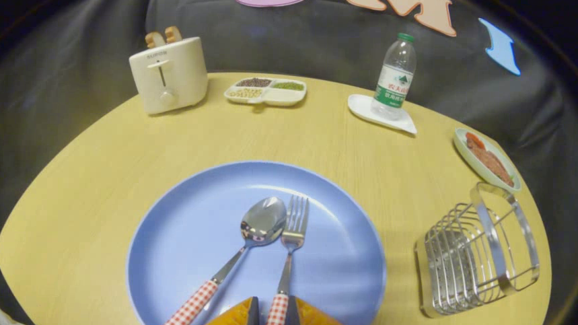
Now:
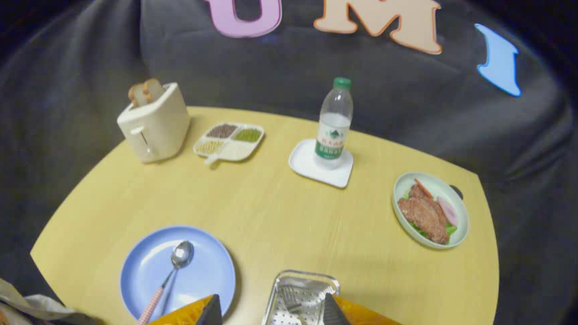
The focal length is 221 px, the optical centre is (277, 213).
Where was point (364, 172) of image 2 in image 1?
[421, 126]
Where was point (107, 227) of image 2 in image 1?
[98, 193]
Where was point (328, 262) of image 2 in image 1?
[441, 206]
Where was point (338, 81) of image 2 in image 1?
[403, 36]
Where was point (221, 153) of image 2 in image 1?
[264, 97]
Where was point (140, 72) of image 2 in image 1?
[141, 44]
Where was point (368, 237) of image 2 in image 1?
[457, 181]
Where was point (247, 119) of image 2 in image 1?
[278, 77]
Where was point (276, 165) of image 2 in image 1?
[335, 112]
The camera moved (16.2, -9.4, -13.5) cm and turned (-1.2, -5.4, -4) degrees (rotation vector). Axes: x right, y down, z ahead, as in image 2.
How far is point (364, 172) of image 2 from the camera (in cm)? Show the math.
Same point in image 1: (421, 126)
Lens distortion: too large to triangulate
Estimated depth ≈ 46.4 cm
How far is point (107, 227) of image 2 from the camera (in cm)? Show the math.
Same point in image 1: (98, 193)
Lens distortion: too large to triangulate
Estimated depth ≈ 40.1 cm
